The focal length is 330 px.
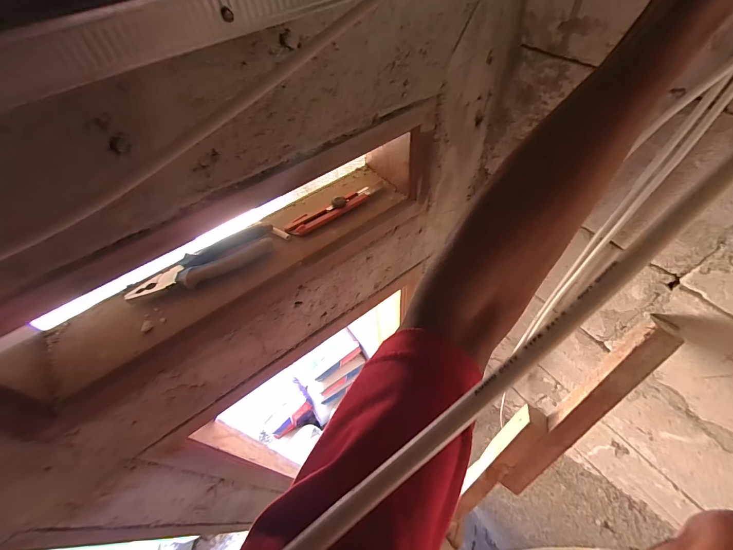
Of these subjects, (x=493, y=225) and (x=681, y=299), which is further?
(x=681, y=299)

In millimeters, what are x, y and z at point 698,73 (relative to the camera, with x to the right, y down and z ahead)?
(312, -189, 309)

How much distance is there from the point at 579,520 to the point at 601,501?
26.2 centimetres

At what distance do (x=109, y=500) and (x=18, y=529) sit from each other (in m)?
0.120

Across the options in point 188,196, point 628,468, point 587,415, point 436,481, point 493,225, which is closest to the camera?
point 436,481

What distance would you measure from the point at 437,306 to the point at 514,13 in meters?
0.420

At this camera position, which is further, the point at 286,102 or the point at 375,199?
the point at 375,199

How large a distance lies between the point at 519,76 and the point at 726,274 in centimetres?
34.5

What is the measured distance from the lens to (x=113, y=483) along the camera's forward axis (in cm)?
53.7

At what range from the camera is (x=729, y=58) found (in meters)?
0.291

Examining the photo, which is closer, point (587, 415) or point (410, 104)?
point (410, 104)

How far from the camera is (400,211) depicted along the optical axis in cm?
52.6

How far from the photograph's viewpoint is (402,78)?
36.0 centimetres

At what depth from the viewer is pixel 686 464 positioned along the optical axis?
1.926ft

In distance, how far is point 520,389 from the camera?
927 mm

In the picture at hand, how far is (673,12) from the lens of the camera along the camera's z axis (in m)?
0.181

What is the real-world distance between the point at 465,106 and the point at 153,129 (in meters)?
0.390

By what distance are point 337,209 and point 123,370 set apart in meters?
0.340

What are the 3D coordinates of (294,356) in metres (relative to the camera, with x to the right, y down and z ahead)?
(-0.134, 0.151, 0.611)

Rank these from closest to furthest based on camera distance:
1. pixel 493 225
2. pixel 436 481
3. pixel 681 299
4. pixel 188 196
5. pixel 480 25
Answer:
pixel 436 481, pixel 493 225, pixel 188 196, pixel 480 25, pixel 681 299

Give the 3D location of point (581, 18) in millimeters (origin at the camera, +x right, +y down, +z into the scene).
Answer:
(235, -280, 360)

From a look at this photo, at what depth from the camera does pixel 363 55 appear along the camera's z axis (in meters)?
0.315

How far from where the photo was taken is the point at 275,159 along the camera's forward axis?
326mm
